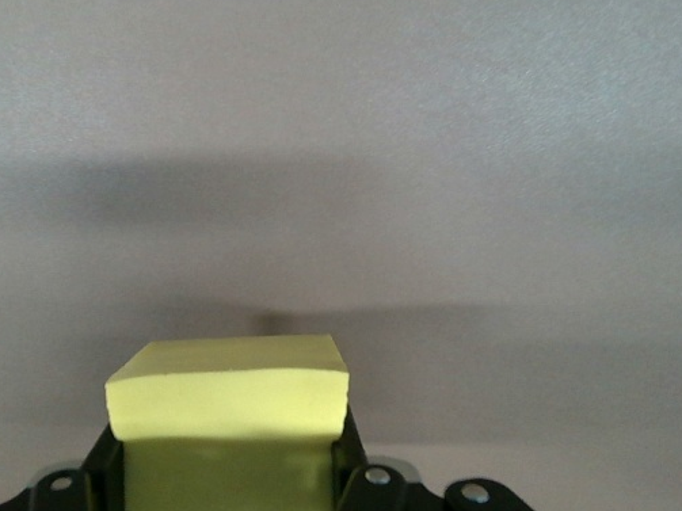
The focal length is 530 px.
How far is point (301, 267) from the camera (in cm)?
22.5
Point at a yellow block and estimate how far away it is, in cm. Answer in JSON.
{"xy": [228, 422], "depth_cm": 13.0}
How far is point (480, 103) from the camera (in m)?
0.20
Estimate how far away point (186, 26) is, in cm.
21.4
